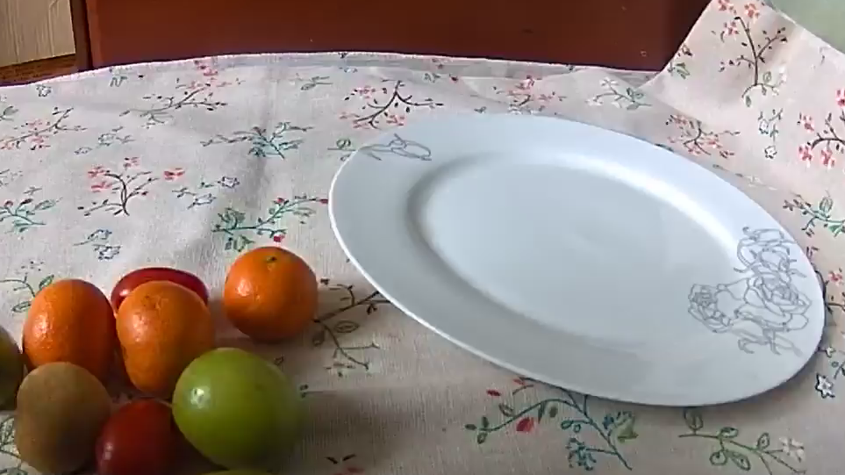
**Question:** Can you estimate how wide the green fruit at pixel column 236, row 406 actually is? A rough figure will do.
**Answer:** Roughly 33 millimeters

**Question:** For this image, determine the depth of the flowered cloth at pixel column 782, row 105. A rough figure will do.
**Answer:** Roughly 316 millimeters

